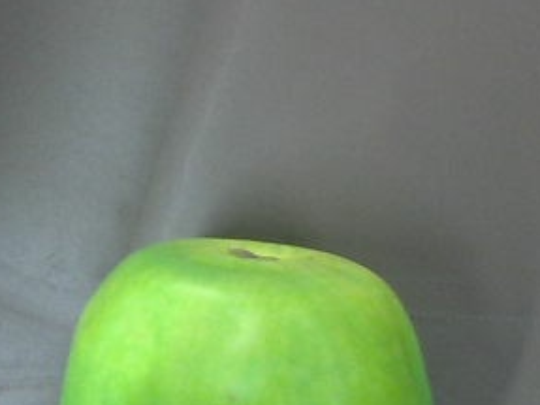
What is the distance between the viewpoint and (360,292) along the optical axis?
19.9 cm

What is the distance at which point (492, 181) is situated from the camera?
22.2 centimetres

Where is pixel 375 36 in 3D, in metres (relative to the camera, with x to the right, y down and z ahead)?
(0.027, -0.042, 0.221)

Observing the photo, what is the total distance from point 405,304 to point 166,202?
0.067m

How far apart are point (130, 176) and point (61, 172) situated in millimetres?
19

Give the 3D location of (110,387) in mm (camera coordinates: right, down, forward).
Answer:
(-35, 40, 190)

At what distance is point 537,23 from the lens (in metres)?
0.218

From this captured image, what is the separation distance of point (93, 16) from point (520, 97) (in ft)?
0.365

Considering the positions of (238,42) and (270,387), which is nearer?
(270,387)

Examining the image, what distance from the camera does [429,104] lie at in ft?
0.727

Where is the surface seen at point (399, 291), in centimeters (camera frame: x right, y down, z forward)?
(3.3, 2.3, 22.7)

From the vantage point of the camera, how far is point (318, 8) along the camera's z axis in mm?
222

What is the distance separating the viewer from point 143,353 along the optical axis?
0.615ft

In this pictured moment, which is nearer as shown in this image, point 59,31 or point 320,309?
point 320,309

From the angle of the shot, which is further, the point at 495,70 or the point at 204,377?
the point at 495,70

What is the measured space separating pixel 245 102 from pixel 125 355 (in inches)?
2.88

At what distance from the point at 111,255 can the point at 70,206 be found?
0.017 meters

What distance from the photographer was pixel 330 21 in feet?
0.728

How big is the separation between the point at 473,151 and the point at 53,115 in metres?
0.109

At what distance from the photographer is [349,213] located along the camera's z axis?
226 millimetres

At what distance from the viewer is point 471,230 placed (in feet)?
0.734
